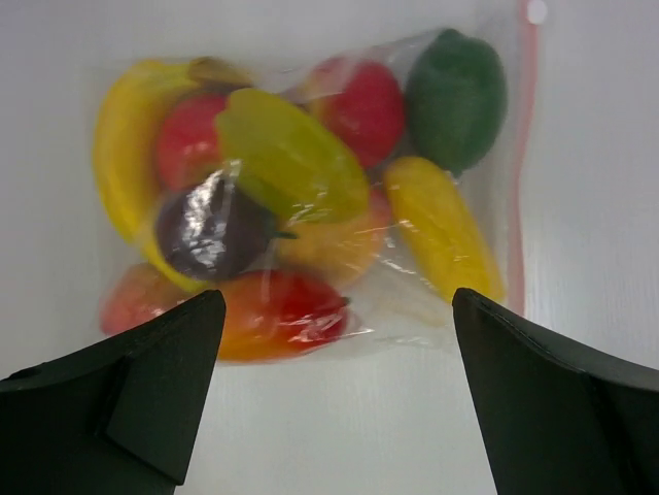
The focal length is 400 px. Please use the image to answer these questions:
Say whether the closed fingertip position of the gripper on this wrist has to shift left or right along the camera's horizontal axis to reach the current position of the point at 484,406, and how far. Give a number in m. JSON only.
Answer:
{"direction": "right", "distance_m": 0.043}

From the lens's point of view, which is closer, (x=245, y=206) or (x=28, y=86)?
(x=245, y=206)

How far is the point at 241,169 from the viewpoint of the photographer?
0.228 metres

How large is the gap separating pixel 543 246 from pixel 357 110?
0.590ft

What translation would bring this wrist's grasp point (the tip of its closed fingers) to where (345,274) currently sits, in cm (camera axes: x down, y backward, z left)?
(-0.3, -10.0, -0.6)

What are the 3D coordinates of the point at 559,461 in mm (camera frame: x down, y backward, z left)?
(41, -76, -43)

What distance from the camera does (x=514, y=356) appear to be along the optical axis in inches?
3.81

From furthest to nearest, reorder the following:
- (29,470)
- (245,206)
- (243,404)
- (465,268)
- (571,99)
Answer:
(243,404), (571,99), (465,268), (245,206), (29,470)

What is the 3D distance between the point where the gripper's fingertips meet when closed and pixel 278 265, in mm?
95

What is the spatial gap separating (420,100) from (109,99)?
0.674ft

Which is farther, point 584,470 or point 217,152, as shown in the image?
point 217,152

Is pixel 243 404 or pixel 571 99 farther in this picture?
pixel 243 404

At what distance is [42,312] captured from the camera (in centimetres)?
34.6

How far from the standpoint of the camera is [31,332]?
348mm

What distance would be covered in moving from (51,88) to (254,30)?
0.589ft

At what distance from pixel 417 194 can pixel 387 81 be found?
0.072 meters

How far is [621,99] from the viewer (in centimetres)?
29.6

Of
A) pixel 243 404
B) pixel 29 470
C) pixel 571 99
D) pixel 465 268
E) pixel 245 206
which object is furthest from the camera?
pixel 243 404

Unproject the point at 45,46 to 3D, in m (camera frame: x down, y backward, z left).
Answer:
(-0.168, -0.333, 0.242)

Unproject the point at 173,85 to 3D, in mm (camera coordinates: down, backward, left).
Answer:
(-105, -258, 104)

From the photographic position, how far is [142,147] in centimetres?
26.0

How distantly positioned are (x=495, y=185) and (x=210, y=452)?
1.054 feet

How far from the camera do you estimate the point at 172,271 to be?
0.249 m

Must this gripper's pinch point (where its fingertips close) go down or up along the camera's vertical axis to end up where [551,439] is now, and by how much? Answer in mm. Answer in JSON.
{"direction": "down", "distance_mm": 19}

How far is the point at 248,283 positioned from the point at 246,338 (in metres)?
0.033

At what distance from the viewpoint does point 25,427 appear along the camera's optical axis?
57 mm

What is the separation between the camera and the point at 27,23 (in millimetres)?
334
